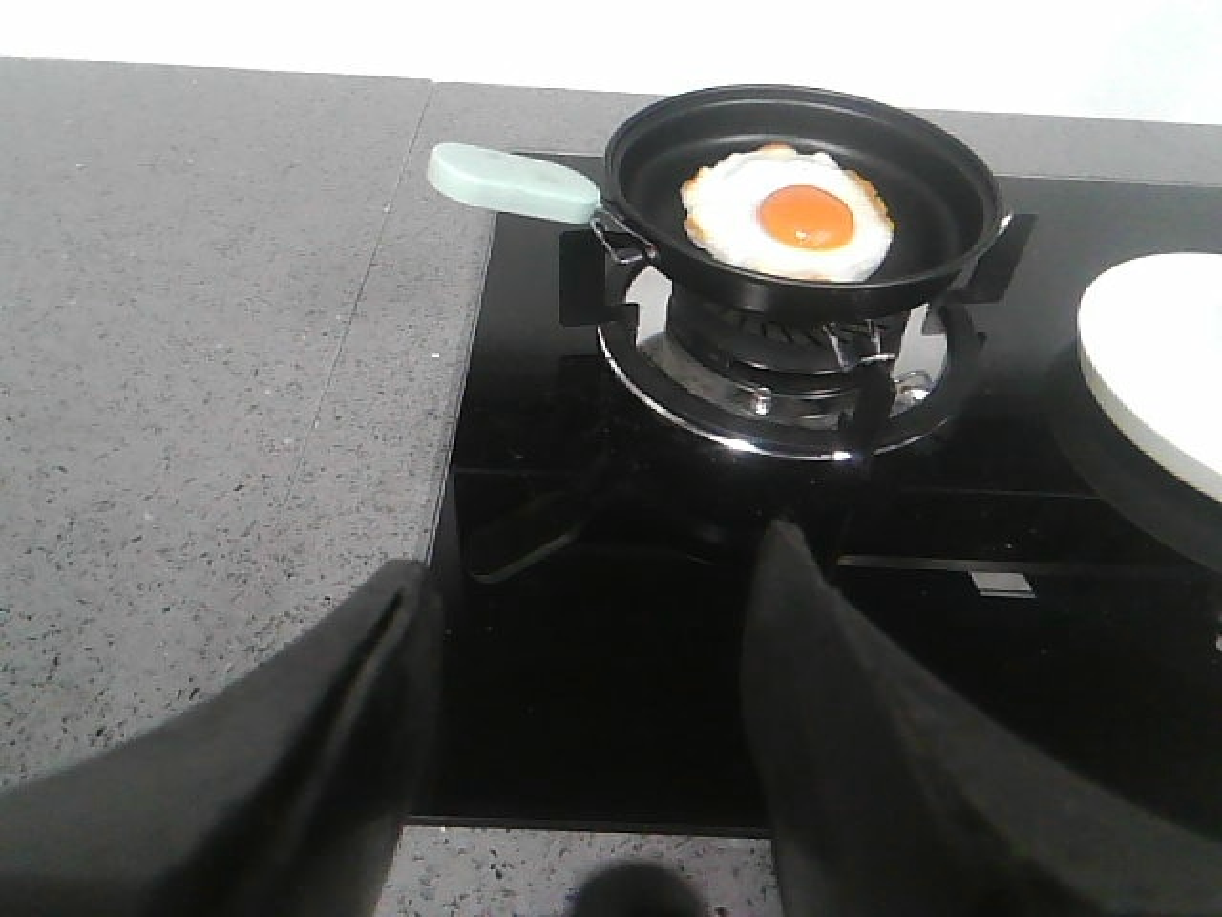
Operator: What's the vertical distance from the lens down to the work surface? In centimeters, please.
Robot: 28.4
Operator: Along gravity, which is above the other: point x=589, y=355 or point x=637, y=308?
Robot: point x=637, y=308
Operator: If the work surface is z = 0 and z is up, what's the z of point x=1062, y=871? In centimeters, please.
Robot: 22.0
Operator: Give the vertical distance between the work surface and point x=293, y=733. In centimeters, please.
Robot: 21.1
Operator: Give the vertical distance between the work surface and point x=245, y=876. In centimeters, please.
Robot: 21.2
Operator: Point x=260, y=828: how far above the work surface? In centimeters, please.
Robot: 21.3
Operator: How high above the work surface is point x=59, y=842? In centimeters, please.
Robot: 22.0
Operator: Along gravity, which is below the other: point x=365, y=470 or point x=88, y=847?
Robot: point x=365, y=470
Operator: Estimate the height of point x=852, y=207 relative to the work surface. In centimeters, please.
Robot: 8.3
